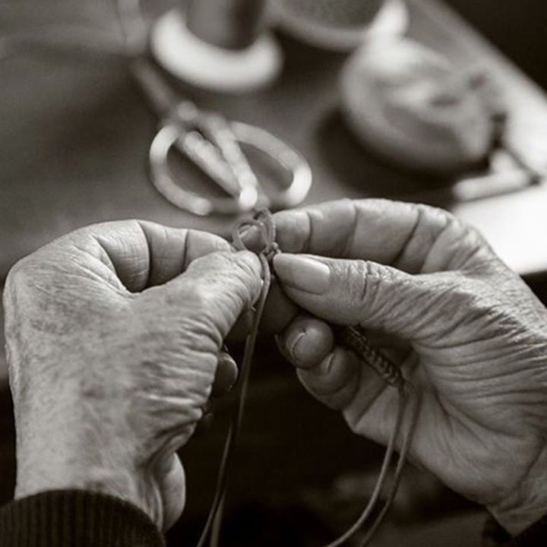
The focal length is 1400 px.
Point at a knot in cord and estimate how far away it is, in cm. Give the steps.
Location: (261, 231)
Edge pixels: (245, 219), (273, 256)
Apparent span = √((273 − 245)² + (256 − 219)²) = 46 px
Physical span ≈ 1.7 cm
Depth = focal length × physical span / apparent span = 1400 × 1.7 / 46 = 51.7 cm
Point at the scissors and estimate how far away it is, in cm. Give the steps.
Location: (215, 153)
Edge pixels: (131, 68), (294, 205)
Apparent span = √((294 − 131)² + (205 − 68)²) = 213 px
Physical span ≈ 9.5 cm
Depth = focal length × physical span / apparent span = 1400 × 9.5 / 213 = 62.4 cm
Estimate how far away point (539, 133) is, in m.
0.71
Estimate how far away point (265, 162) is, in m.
0.63
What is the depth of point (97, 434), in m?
0.44
